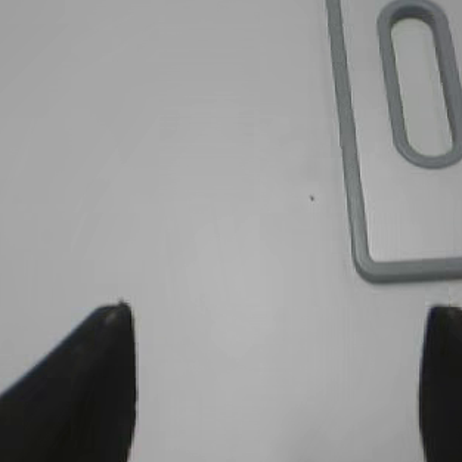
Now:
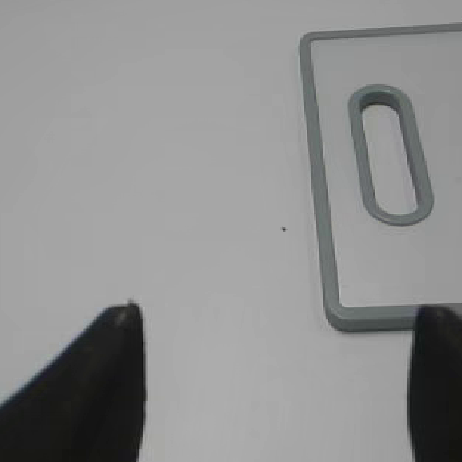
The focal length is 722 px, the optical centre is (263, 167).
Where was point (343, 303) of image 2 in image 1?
[372, 255]
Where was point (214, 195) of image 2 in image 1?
[235, 133]
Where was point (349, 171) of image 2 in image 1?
[378, 104]
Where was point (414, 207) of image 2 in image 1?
[448, 146]
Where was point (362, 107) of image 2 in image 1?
[392, 22]
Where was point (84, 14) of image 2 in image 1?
out of view
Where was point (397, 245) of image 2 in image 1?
[430, 190]
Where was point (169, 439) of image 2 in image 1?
[202, 399]
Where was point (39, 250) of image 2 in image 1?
[56, 198]
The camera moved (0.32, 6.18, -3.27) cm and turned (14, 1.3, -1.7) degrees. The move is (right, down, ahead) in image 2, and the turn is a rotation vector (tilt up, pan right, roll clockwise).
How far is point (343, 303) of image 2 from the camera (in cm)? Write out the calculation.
In image 1: (372, 255)
Lens distortion: small
Without the rotation = (372, 255) rotated by (-14, -1.3, 1.7) degrees = (356, 446)
Parallax in y = 446 - 303 = 143 px
Pixels from centre = 446 - 167 = 279 px
Depth = (focal length * move down - pixels from centre * move ahead) / parallax = (722 * 6.18 - 279 * (-3.27)) / 143 = (4461.96 - (-912.33)) / 143 = 5374.29 / 143 = 37.6 cm
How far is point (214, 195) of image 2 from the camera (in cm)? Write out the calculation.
In image 1: (235, 133)
Lens distortion: small
Without the rotation = (235, 133) rotated by (-14, -1.3, 1.7) degrees = (216, 310)
Parallax in y = 310 - 195 = 115 px
Pixels from centre = 310 - 167 = 143 px
Depth = (focal length * move down - pixels from centre * move ahead) / parallax = (722 * 6.18 - 143 * (-3.27)) / 115 = (4461.96 - (-467.61)) / 115 = 4929.57 / 115 = 42.9 cm
